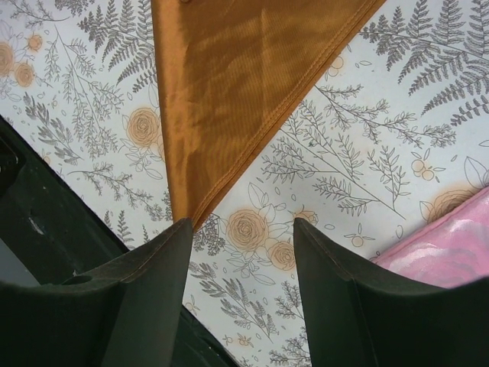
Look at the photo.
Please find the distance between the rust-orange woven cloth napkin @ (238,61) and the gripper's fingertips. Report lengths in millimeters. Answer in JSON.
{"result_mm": 177}
